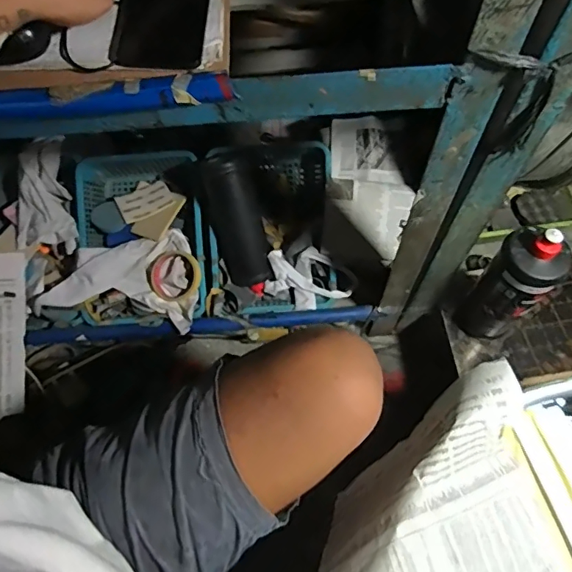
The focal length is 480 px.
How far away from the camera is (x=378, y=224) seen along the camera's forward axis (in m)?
0.856

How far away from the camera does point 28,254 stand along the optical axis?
0.877 m

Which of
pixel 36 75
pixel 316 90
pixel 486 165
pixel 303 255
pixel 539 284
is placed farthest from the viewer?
pixel 303 255

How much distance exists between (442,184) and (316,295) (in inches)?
16.03

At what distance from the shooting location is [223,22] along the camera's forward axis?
0.431 m

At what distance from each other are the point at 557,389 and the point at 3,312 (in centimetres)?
83.1

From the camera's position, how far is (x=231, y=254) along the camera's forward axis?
88.3 centimetres

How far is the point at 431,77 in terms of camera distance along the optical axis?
0.380 metres

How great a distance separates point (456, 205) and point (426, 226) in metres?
0.052

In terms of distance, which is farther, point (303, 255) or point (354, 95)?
point (303, 255)

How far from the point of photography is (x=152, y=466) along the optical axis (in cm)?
46.0

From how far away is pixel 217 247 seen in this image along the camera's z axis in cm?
88.1

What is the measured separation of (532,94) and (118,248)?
0.706 m

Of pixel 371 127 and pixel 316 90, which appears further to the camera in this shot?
pixel 371 127

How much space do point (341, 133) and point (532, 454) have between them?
1.979ft

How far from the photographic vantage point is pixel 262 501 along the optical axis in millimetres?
459

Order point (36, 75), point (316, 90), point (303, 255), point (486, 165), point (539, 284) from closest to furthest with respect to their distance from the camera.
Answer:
point (316, 90) → point (36, 75) → point (486, 165) → point (539, 284) → point (303, 255)

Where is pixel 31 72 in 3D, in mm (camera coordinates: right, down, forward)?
(-239, -201, 424)

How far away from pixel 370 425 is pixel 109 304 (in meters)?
0.589

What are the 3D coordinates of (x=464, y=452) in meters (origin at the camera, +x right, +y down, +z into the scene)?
(0.177, 0.161, 0.513)

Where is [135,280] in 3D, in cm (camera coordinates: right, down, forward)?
(-27.5, -1.6, 88.2)

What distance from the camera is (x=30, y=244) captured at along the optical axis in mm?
889

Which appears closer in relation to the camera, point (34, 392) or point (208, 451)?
point (208, 451)
